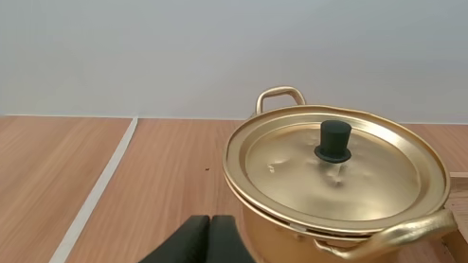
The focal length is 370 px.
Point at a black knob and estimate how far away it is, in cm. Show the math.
Position in the image: (334, 142)
Edges: (332, 163), (334, 120)
Apparent span = √((334 - 332)² + (163 - 120)²) = 43 px
Physical span ≈ 3.2 cm
Distance from the camera = focal length · physical span / apparent span = 370 · 3.2 / 43 = 27.5 cm
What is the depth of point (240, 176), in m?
0.265
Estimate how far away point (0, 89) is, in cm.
47.3
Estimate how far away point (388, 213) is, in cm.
23.4
